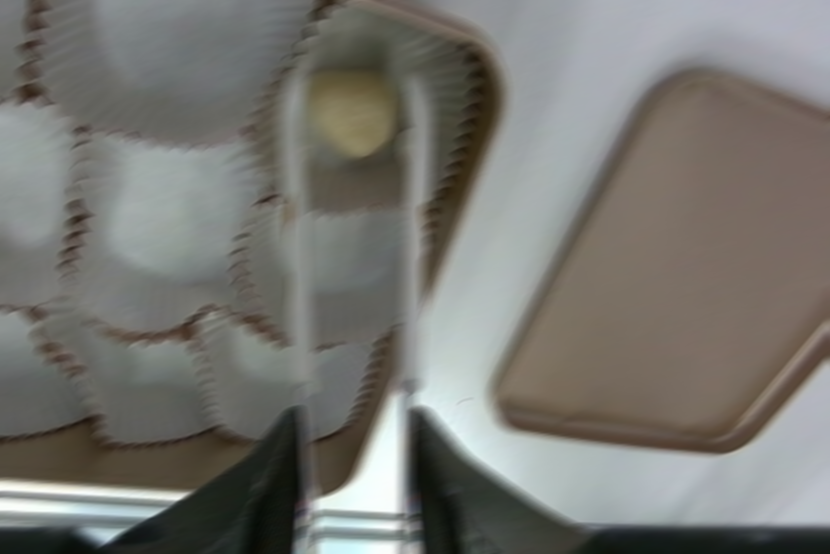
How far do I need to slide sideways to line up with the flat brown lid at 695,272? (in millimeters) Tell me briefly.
Best guess: 168 millimeters right.

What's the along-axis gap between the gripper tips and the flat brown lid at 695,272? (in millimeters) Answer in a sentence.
That'd be 128 millimeters.

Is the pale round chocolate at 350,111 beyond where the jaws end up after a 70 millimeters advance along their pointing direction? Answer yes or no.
Yes

